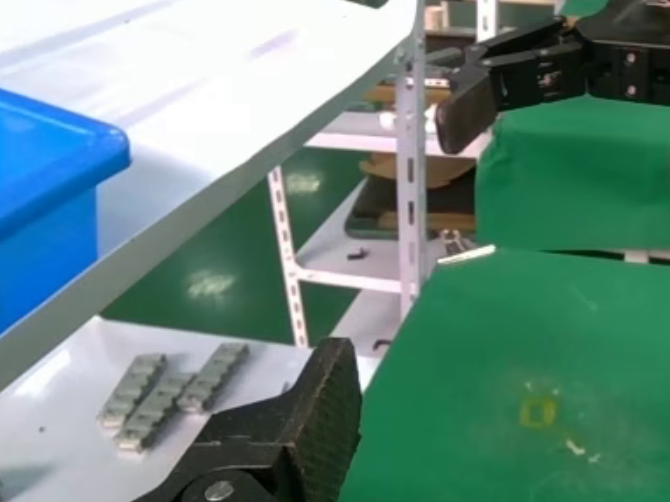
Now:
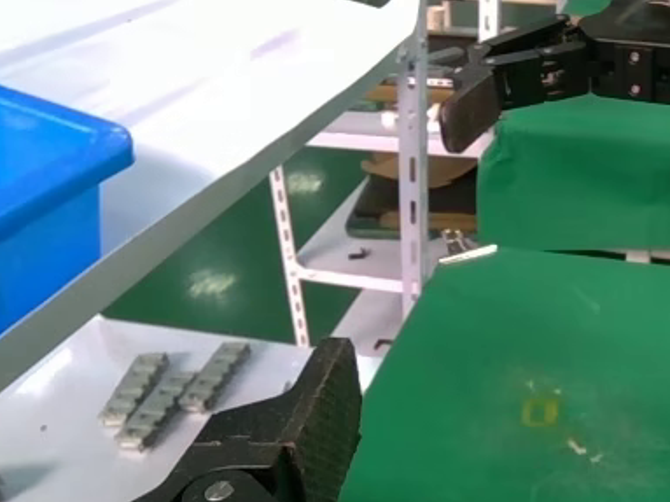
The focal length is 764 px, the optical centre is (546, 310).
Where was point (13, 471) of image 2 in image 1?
[11, 472]
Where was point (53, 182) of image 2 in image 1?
[50, 184]
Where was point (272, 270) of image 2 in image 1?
[270, 270]
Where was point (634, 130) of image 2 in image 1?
[631, 130]
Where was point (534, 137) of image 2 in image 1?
[532, 137]
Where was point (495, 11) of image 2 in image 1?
[494, 11]
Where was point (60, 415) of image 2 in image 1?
[58, 416]
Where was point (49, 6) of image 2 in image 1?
[47, 7]
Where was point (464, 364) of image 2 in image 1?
[462, 365]
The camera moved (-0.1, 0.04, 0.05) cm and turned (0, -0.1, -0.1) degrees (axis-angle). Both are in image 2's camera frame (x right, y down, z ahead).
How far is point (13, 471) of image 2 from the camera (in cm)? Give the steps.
In image 1: (11, 472)
Lens distortion: too large to triangulate
Estimated depth ≈ 75.8 cm
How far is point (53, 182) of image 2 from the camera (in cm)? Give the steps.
In image 1: (50, 184)
Lens distortion: small
Without the rotation = (50, 184) rotated by (0, 0.1, 0.1) degrees = (52, 183)
Shift in x = 52 - 53 = -1 px, too small to triangulate
Estimated depth ≈ 30.3 cm
